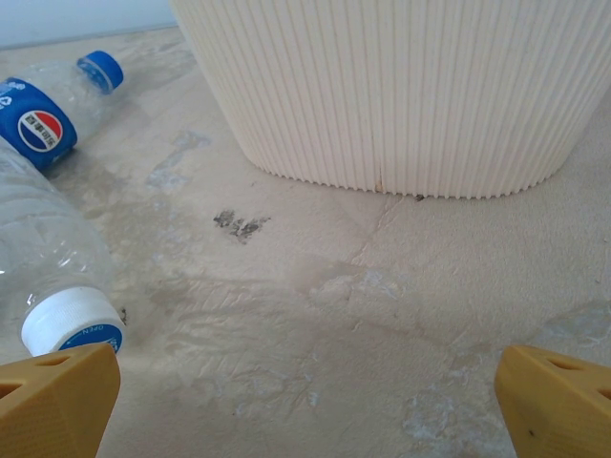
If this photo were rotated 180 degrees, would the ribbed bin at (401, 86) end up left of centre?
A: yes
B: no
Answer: A
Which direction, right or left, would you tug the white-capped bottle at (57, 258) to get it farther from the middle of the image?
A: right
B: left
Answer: B
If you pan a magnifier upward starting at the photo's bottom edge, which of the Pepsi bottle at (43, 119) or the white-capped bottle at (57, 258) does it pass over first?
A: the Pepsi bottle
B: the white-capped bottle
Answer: B
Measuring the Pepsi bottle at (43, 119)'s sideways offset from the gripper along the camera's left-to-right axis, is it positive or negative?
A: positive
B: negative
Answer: B
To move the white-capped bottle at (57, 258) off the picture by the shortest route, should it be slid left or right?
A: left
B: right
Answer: A
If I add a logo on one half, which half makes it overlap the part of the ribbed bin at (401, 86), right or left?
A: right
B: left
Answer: A
